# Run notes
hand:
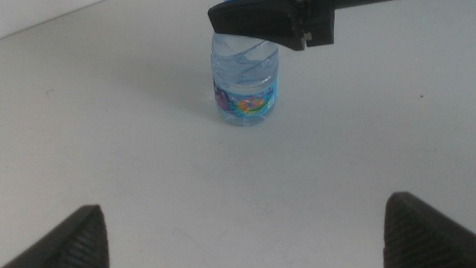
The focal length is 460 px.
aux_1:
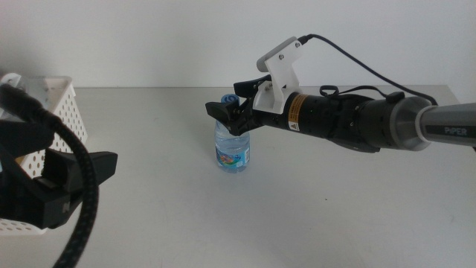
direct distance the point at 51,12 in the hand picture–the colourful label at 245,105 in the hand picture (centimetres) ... 31.6
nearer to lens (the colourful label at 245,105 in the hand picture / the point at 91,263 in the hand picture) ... point at 91,263 in the hand picture
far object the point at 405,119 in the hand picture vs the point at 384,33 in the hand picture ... point at 384,33 in the hand picture
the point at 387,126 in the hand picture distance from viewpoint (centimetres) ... 47.3
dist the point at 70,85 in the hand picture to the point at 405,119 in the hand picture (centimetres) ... 37.3
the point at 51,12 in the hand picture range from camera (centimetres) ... 59.2
